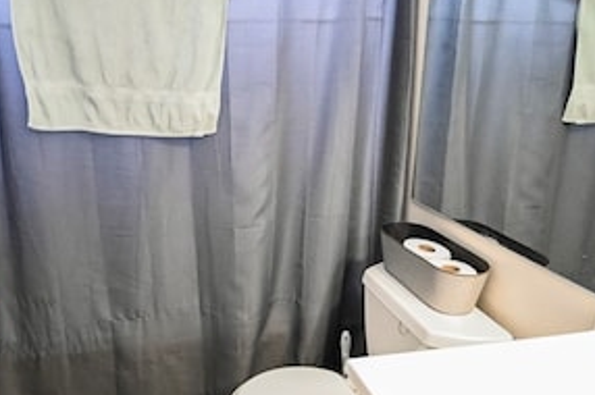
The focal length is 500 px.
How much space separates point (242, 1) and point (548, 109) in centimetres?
85

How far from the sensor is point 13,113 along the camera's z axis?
133 cm

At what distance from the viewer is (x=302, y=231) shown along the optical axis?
5.70 ft

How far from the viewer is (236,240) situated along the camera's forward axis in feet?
5.38

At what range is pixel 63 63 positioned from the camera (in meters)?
1.30

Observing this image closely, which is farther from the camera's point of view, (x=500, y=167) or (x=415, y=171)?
(x=415, y=171)

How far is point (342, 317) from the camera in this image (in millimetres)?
1892

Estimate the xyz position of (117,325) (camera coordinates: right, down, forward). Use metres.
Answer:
(-0.63, 0.44, 1.62)

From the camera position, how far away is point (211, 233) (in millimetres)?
1633

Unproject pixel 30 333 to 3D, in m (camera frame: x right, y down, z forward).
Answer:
(-0.90, 0.45, 1.53)

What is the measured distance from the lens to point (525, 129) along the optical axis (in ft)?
4.46

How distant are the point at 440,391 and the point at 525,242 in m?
0.54

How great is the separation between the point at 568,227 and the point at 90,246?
51.1 inches

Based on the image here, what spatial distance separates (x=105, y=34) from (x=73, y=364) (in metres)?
1.11

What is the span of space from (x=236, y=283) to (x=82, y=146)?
68cm

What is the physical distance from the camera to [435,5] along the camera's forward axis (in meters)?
1.53

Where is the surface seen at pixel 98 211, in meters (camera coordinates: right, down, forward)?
(-0.64, 0.04, 1.49)

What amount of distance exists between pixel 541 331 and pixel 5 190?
1490 millimetres

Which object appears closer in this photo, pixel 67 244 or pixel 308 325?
pixel 67 244

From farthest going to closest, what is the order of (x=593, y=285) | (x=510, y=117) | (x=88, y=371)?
1. (x=88, y=371)
2. (x=510, y=117)
3. (x=593, y=285)

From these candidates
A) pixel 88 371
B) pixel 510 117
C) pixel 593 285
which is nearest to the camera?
pixel 593 285

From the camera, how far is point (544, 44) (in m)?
1.28

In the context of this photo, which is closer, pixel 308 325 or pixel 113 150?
pixel 113 150
